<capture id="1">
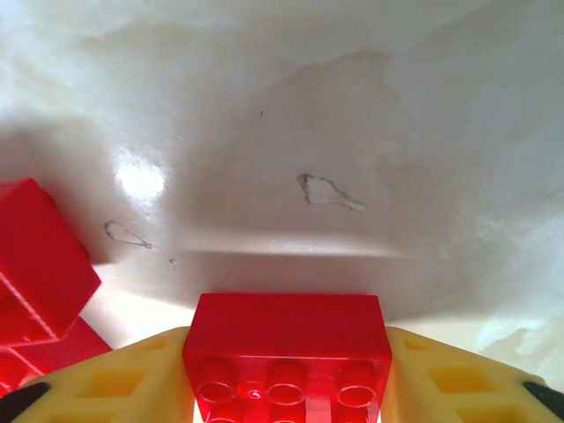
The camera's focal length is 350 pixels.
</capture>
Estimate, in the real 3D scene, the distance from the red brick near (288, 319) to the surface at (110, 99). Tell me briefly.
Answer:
They're about 2.5 inches apart.
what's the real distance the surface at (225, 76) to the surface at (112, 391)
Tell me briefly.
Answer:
roughly 2.7 inches
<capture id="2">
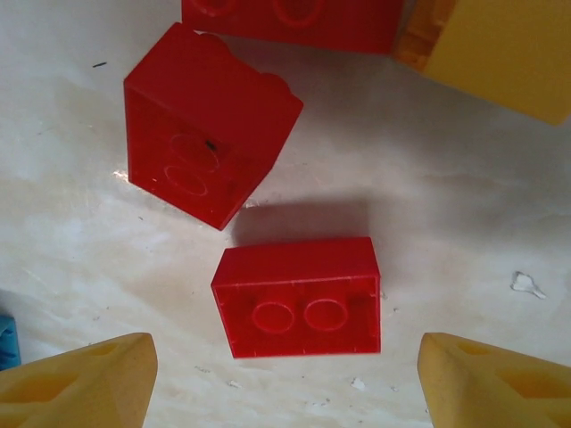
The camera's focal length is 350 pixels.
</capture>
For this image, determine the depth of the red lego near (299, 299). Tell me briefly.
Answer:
I'd say 4.1 inches.
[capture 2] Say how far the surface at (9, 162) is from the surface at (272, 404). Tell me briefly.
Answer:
The distance is about 5.7 inches.
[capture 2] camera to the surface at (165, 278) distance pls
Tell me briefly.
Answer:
5.2 inches from the camera.
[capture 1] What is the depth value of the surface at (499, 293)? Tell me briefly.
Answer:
It's roughly 3.6 inches from the lens.
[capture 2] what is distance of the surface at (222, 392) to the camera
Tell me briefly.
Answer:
Roughly 6.4 inches.
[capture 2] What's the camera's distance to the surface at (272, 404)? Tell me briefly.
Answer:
Roughly 6.5 inches.
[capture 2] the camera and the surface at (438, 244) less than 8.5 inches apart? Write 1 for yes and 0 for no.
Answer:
1
